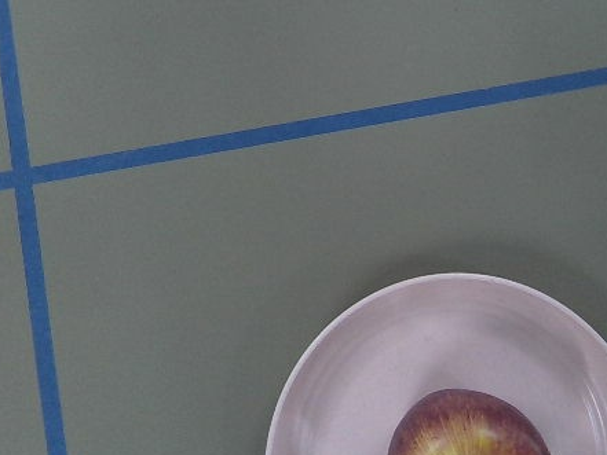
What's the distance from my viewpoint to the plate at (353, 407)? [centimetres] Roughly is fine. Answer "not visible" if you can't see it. 35
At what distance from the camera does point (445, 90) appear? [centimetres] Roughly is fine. 37
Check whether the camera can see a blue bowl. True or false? false
